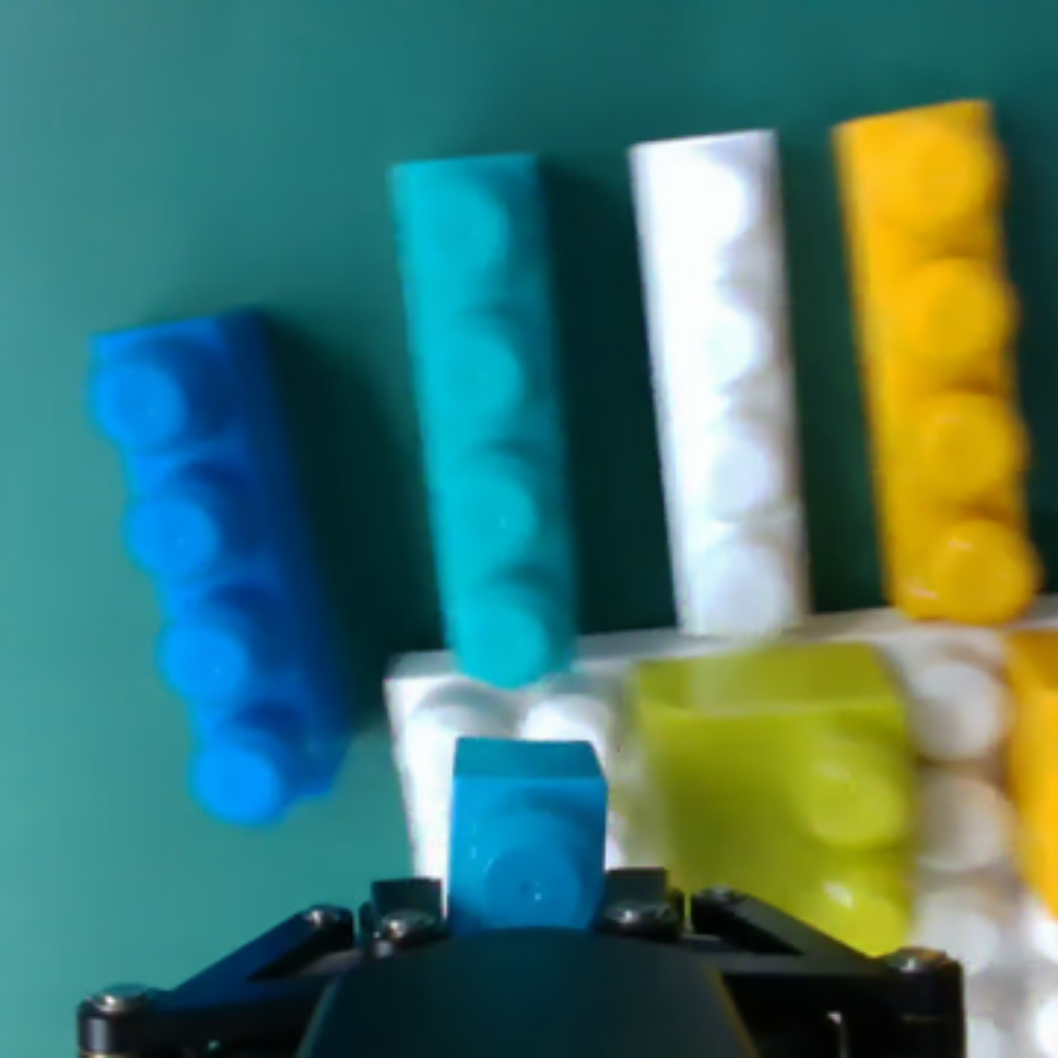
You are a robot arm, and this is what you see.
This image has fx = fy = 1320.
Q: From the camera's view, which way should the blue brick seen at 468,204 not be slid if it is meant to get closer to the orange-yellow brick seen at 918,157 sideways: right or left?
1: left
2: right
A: 1
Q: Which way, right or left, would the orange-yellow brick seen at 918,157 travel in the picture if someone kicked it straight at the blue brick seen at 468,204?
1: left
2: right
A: 1
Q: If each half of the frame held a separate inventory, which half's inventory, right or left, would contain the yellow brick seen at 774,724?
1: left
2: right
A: 2
